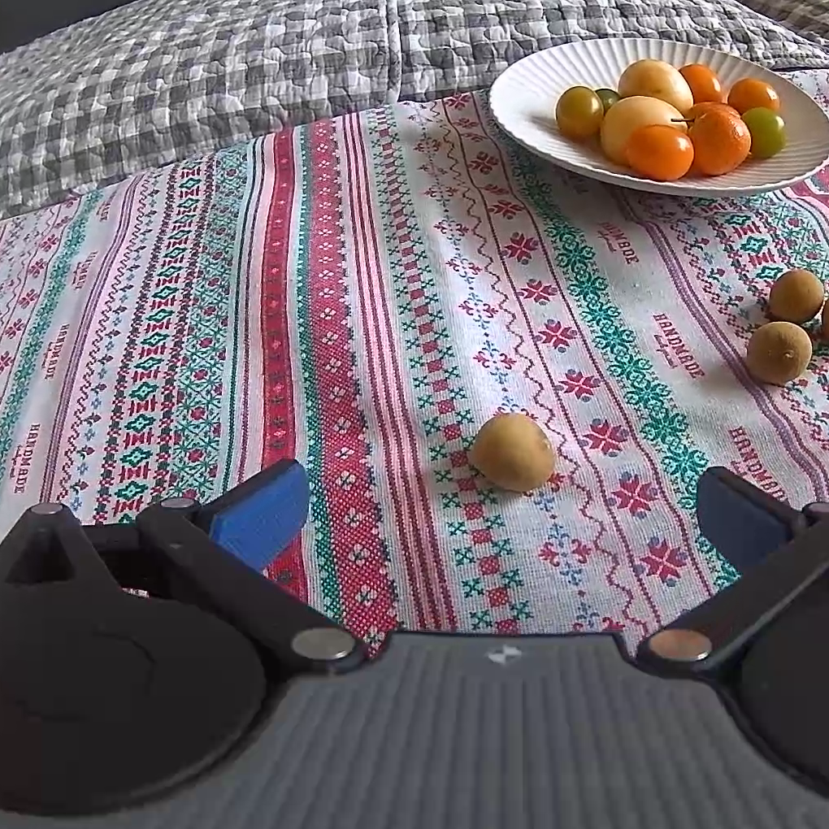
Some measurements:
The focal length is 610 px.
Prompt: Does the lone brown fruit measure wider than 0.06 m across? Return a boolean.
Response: false

